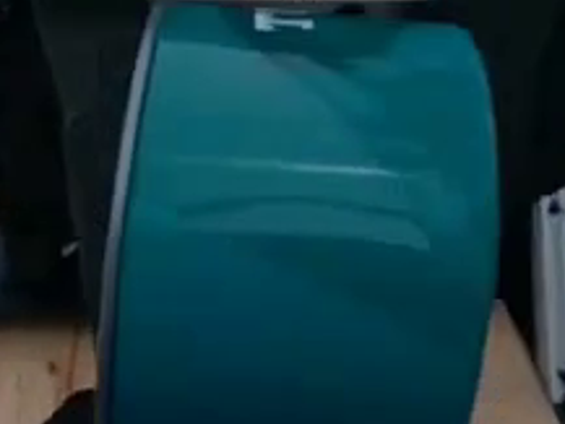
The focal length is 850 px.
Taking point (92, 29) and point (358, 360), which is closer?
point (358, 360)

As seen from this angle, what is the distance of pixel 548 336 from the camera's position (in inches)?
24.26

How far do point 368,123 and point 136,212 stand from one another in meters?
0.024

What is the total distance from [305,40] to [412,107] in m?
0.014

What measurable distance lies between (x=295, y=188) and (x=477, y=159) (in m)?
0.018

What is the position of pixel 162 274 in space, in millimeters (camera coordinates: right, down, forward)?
(-11, 6, 77)

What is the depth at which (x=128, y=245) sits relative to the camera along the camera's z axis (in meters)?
0.078

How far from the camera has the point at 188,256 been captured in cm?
7.7

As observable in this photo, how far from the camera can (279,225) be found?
0.258 ft

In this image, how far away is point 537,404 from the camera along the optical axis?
595mm

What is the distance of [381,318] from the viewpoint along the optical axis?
3.06 inches

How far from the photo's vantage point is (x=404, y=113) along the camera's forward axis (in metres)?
0.086

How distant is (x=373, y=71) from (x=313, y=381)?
0.033m

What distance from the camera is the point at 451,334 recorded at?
7.8 centimetres

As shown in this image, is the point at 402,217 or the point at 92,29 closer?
the point at 402,217

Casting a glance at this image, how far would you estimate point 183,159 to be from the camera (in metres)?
0.081

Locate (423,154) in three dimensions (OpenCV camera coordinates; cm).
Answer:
(1.3, -0.5, 8.3)

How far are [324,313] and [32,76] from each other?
9.8 centimetres

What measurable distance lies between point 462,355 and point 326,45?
0.035m

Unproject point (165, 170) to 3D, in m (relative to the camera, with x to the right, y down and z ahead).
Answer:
(-0.011, -0.004, 0.080)
